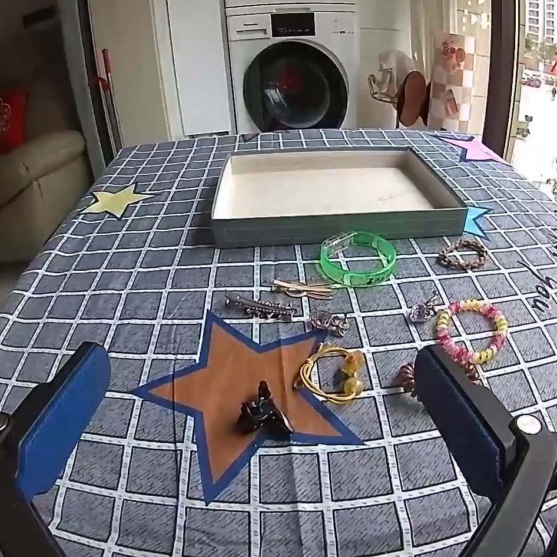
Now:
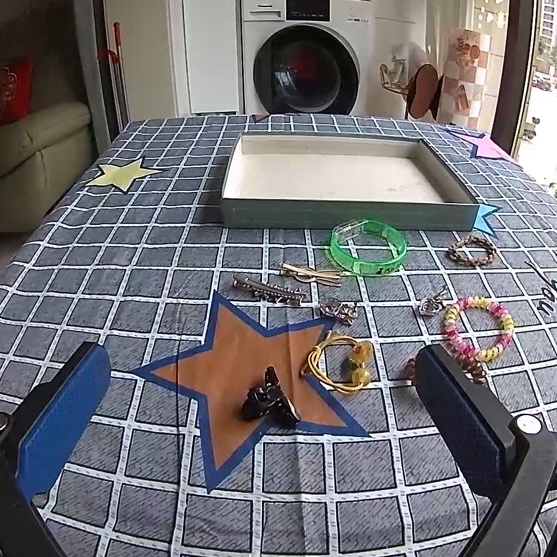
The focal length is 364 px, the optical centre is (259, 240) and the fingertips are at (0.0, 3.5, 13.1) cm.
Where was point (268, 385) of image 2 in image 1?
[261, 399]
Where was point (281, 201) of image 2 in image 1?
[271, 218]
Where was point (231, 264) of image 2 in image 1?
[223, 283]
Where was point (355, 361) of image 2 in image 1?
[347, 371]
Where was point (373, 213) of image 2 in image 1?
[362, 224]
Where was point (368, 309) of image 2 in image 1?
[359, 319]
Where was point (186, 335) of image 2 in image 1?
[181, 355]
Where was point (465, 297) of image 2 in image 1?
[457, 301]
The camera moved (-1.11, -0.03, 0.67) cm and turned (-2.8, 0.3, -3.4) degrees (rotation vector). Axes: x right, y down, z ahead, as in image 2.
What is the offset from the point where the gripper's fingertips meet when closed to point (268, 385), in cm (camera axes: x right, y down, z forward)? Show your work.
Match in image 1: (261, 399)
Lens distortion: small
Without the rotation = (261, 399) rotated by (2.8, -0.3, 3.4) degrees = (250, 378)
Shift in x = 250 - 268 = -18 px
Pixels from centre = 250 - 259 = -9 px
Depth = (focal length * move right - pixels from centre * move ahead) / shift = (364 * (-1.11) - (-9) * 0.67) / (-18) = (-404.04 - (-6.03)) / (-18) = -398.01 / (-18) = 22.1 cm
Right of the camera: about 0.5 cm
Down from the camera: about 9.3 cm
Offset = (right, down, depth) - fingertips = (0.5, 9.3, 22.1) - (0.0, 3.5, 13.1) = (0.5, 5.8, 9.0) cm
Between the fingers? no
